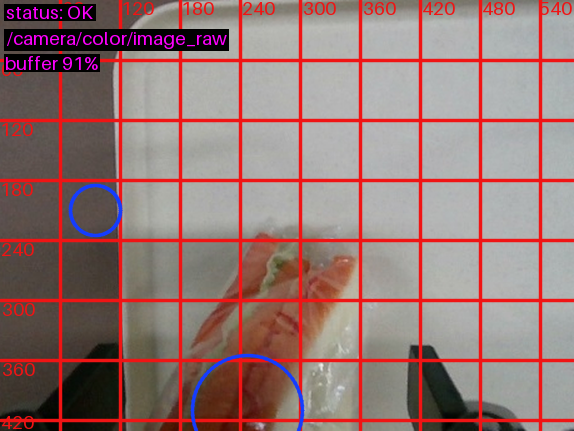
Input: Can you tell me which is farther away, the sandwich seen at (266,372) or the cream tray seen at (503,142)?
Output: cream tray
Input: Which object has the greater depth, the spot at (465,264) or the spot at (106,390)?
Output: spot at (465,264)
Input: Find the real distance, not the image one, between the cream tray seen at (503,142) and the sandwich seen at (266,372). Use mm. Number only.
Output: 145
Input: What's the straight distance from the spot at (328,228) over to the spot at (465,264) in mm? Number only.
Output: 66
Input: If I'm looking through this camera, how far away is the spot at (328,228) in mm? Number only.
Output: 230
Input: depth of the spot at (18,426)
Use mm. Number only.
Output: 109
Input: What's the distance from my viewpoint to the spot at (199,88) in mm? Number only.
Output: 232
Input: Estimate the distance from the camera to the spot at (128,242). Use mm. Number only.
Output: 238
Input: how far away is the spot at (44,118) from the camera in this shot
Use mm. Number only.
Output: 248
